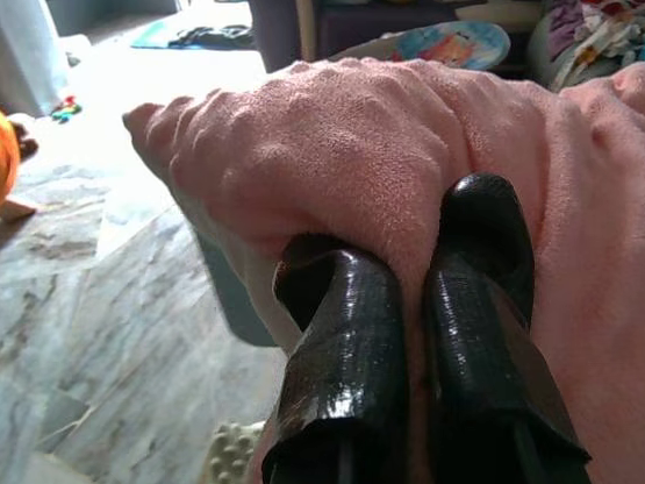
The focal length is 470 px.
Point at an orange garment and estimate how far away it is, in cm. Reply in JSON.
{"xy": [5, 136], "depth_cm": 117.5}
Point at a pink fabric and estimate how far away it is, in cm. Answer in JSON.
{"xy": [348, 150], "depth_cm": 9.0}
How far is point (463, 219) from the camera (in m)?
0.09
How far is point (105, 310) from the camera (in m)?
1.10
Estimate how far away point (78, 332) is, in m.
1.05
